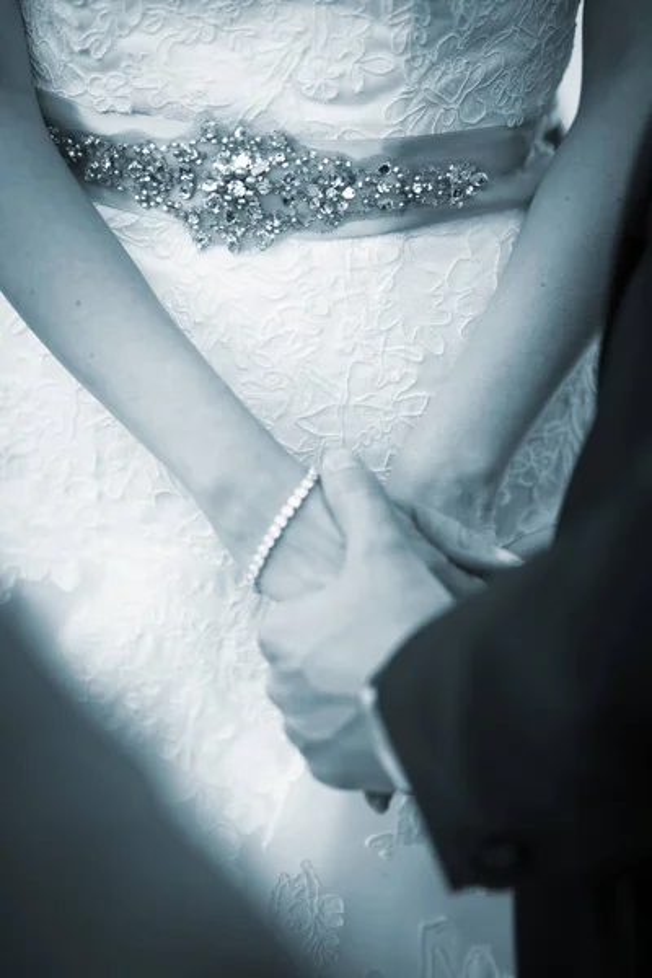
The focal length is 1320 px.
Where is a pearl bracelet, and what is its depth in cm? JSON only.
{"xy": [281, 525], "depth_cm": 61.8}
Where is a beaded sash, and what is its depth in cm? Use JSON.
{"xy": [289, 176], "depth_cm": 67.0}
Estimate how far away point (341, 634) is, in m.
0.557
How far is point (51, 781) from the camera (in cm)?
73.1
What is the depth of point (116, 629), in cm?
70.6
